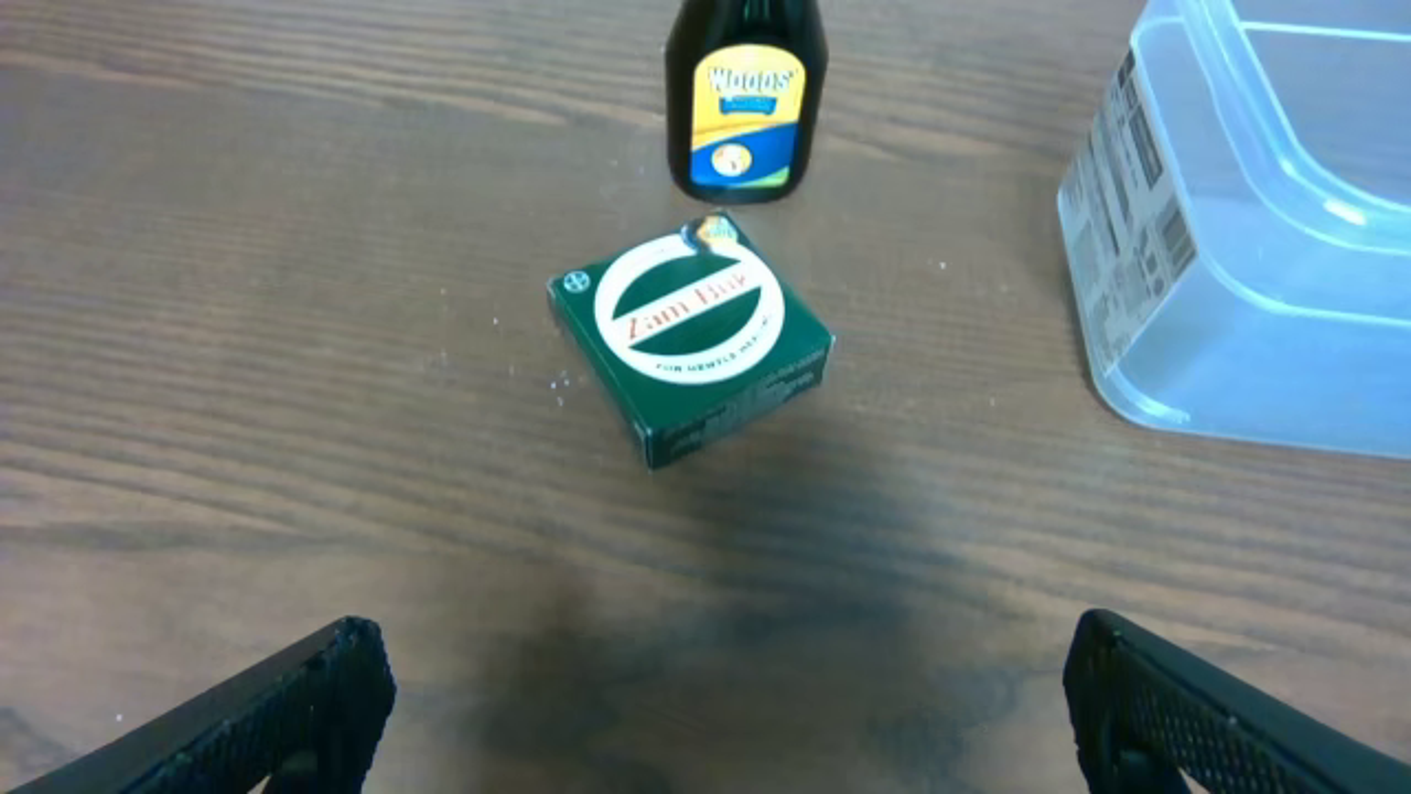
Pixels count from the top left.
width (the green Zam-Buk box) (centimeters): 6.3
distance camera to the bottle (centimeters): 21.9
